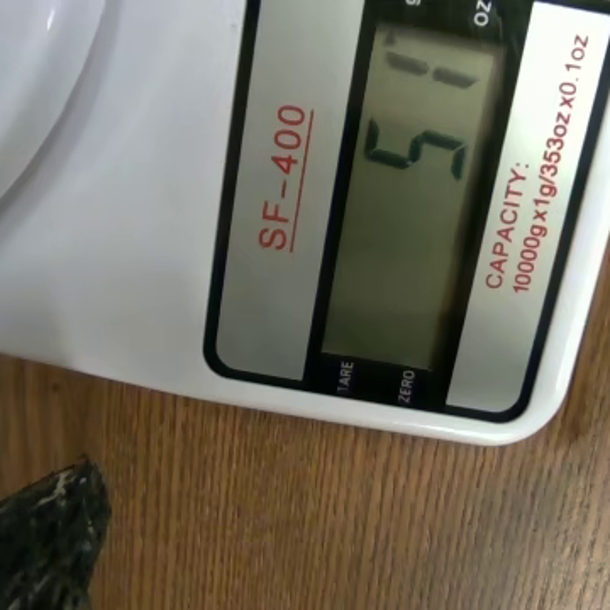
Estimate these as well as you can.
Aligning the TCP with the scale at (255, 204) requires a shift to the left.
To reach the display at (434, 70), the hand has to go right.
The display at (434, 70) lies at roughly 3 inches from the camera.
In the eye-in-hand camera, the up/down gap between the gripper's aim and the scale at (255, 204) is 2 inches up.
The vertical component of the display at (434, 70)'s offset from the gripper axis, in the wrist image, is 3 inches up.
